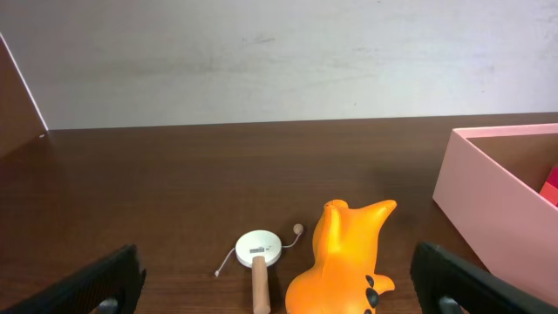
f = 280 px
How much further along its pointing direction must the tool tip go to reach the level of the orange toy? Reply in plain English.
The axial distance from the jaws to the orange toy is 7.3 cm.
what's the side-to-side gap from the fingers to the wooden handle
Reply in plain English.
To line the gripper up with the wooden handle, it needs to move 1.7 cm to the left.
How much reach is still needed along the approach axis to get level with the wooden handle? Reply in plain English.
Looking down the gripper's axis, the fingertips are behind the wooden handle by 10.7 cm.
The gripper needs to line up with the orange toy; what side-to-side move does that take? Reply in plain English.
Centering the tool tip on the orange toy calls for a sideways translation of 4.5 cm to the right.
